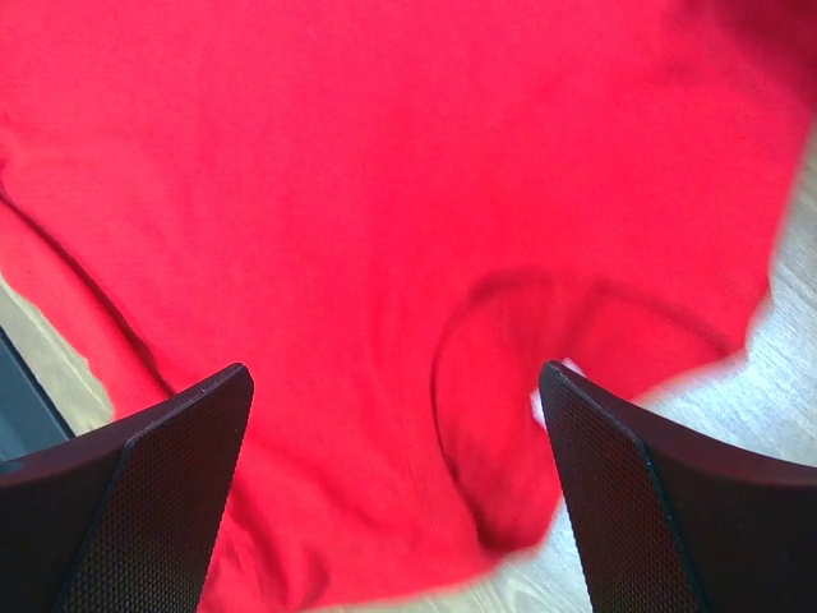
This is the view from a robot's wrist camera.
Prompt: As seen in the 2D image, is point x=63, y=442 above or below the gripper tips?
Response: below

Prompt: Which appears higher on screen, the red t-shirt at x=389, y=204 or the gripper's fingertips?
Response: the red t-shirt at x=389, y=204

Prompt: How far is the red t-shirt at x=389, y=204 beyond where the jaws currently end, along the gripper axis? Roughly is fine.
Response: 0.13 metres

